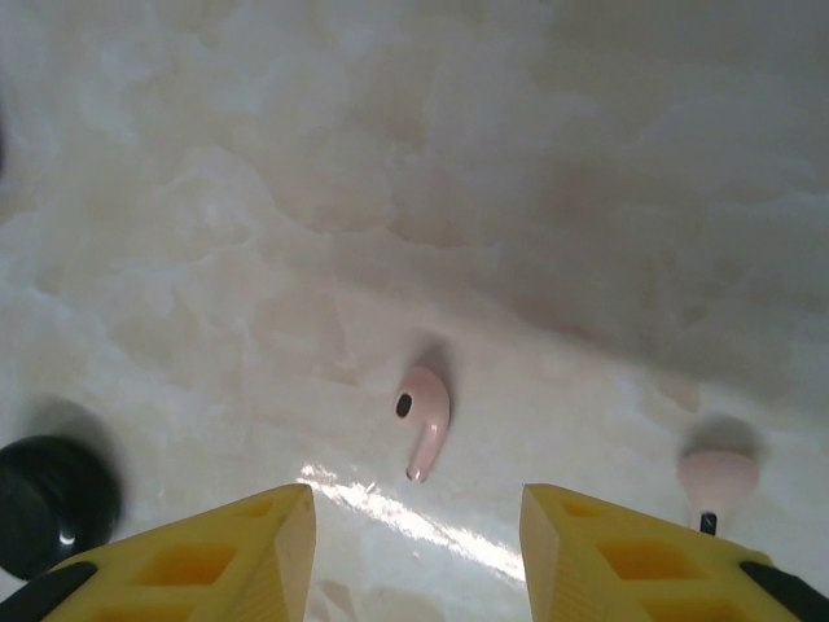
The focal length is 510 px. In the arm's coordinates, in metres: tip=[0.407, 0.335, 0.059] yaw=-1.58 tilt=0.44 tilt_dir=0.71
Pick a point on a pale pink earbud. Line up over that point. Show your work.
Pale pink earbud: at (421, 402)
Going straight down, the gripper lands at: (467, 427)
Offset right in the image: about -0.009 m
Offset up in the image: about 0.010 m
Image right, in the arm's axes = (cos(yaw), sin(yaw)) = (cos(-1.58), sin(-1.58)) = (-0.009, -1.000)
Image up, in the arm's axes = (-sin(yaw), cos(yaw)) = (1.000, -0.009)
Move = offset right * image right + offset up * image up = -0.009 * (-0.009, -1.000) + 0.010 * (1.000, -0.009) = (0.010, 0.009) m
Goal = tip + move = (0.407, 0.335) + (0.010, 0.009) = (0.417, 0.344) m
Length of the move = sqrt(0.010^2 + 0.009^2) = 0.013 m
Lined up already (within 0.02 m)? 0.013 < 0.02, so yes
